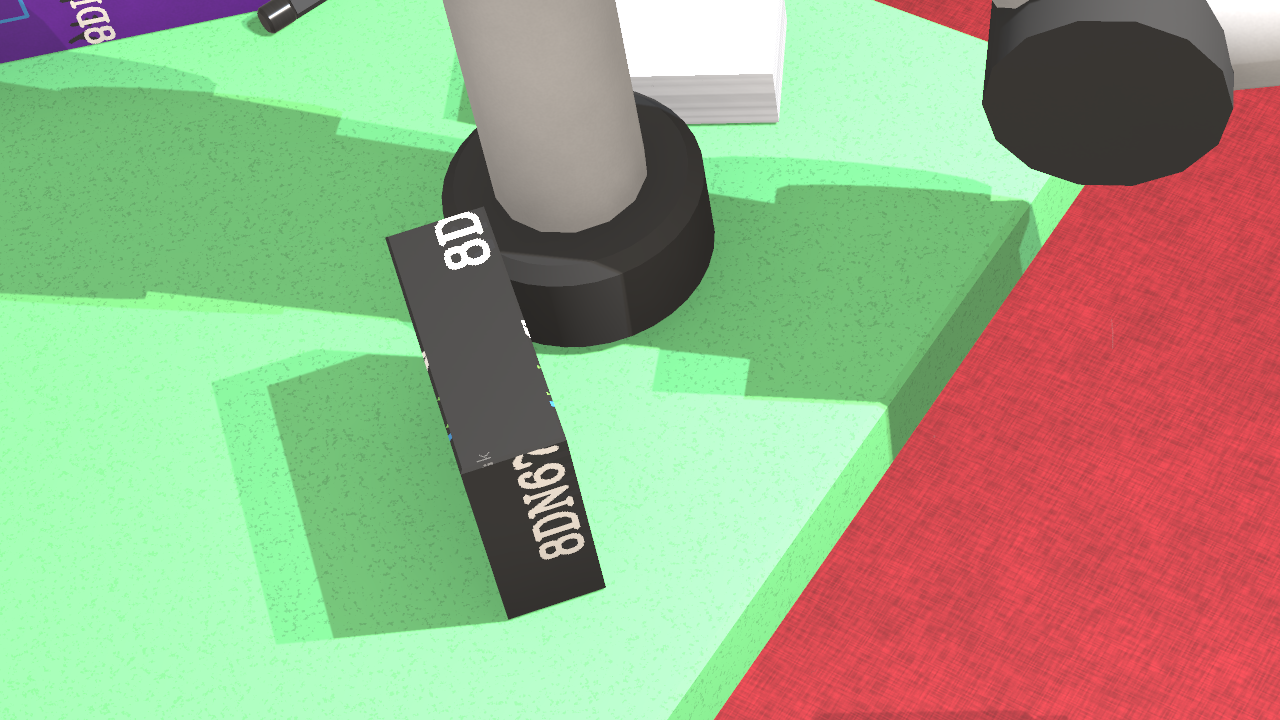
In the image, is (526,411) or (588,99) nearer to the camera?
(526,411)

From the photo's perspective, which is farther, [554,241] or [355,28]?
[355,28]

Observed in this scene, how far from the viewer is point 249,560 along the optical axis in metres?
0.68

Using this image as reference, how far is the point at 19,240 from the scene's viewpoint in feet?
2.50

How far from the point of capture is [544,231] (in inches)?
27.23

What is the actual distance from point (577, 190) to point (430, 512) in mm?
95

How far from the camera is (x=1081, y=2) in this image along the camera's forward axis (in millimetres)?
563

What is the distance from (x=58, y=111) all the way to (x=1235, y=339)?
914mm

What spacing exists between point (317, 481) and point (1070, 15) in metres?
0.25

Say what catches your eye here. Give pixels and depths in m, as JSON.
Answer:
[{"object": "box", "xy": [497, 412], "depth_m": 0.615}]

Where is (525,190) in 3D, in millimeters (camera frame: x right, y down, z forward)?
(-31, -45, 680)

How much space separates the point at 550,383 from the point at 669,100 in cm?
9.8

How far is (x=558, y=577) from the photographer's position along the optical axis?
65.1 centimetres

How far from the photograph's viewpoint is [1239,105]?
1.64 meters

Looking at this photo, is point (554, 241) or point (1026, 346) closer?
point (554, 241)

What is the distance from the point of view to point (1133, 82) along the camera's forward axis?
57.3 centimetres

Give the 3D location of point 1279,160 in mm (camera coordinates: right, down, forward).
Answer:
(403, -126, 1609)

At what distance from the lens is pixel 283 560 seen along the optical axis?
681 mm
